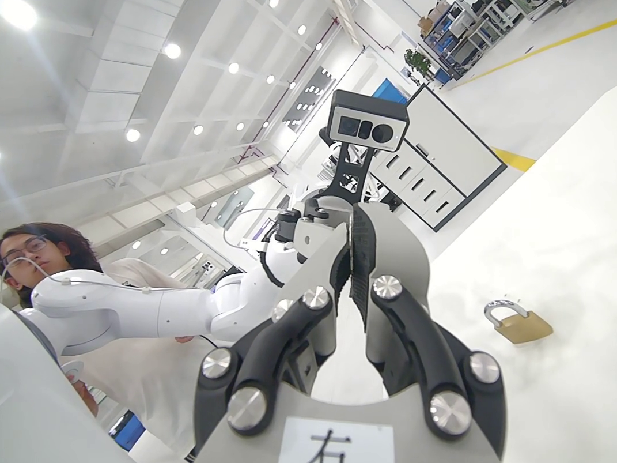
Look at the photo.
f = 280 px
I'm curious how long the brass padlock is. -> about 2.2in
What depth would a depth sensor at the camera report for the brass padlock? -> about 10.6in
